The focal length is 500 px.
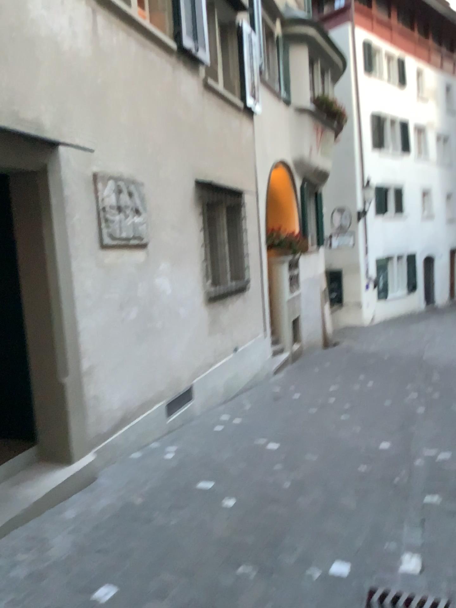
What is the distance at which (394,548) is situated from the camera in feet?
9.54

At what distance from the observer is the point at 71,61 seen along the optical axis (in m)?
3.81

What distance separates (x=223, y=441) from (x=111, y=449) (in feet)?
3.71

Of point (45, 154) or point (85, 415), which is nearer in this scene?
point (45, 154)

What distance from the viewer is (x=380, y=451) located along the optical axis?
467cm

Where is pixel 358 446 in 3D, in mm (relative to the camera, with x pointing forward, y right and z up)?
(4812, 1260, -1428)

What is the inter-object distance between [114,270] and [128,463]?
1.65m

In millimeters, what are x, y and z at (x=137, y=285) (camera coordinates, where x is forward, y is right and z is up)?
(4707, -836, 115)

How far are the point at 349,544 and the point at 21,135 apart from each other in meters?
3.26

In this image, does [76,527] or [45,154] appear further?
[45,154]

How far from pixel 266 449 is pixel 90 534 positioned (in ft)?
6.95

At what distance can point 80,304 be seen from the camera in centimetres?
390

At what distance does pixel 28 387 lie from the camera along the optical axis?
3.81 metres

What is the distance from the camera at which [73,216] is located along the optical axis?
3.82m

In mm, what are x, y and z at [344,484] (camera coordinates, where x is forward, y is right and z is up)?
(3902, 911, -1453)

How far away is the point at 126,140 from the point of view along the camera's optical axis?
4.55 m

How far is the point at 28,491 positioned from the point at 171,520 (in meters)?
0.98

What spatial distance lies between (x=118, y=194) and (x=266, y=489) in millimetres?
2744

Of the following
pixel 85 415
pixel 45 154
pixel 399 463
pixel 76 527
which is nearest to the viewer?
pixel 76 527

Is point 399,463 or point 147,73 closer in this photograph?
point 399,463

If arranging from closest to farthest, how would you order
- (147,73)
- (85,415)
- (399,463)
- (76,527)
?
(76,527)
(85,415)
(399,463)
(147,73)

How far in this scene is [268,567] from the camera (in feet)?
8.71

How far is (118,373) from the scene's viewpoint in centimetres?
443
